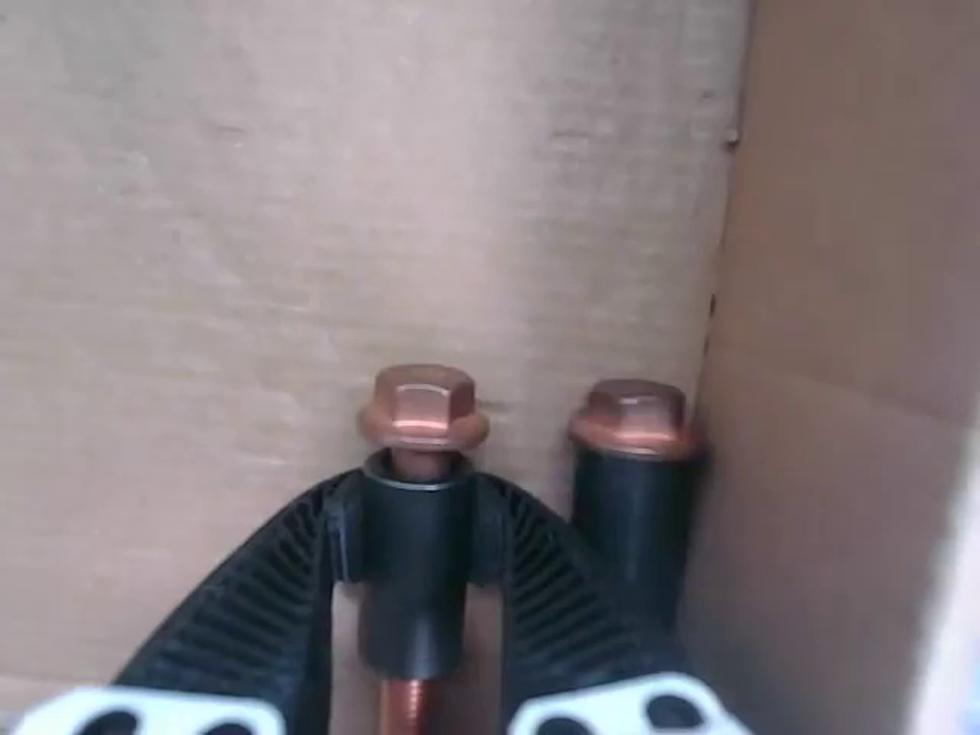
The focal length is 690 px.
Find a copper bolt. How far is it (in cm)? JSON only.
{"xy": [628, 417], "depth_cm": 12.7}
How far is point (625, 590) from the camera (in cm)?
9.8
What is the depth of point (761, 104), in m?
0.127
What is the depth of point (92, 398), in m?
0.140
